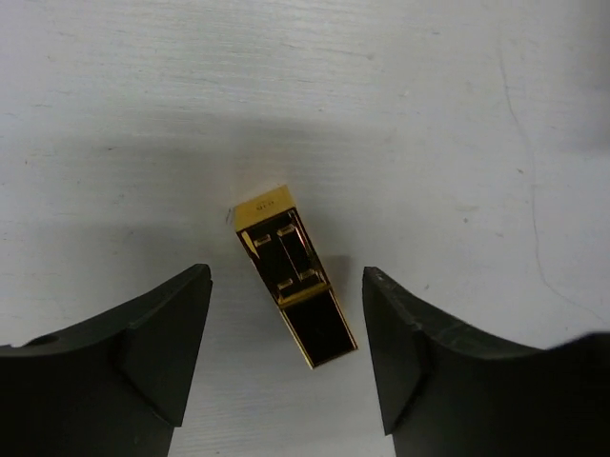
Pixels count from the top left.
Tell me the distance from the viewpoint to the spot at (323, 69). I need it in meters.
0.130 m

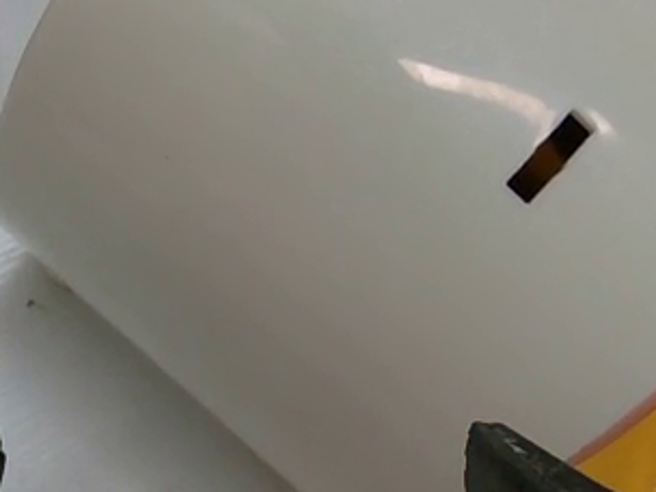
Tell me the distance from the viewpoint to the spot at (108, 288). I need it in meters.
0.257 m

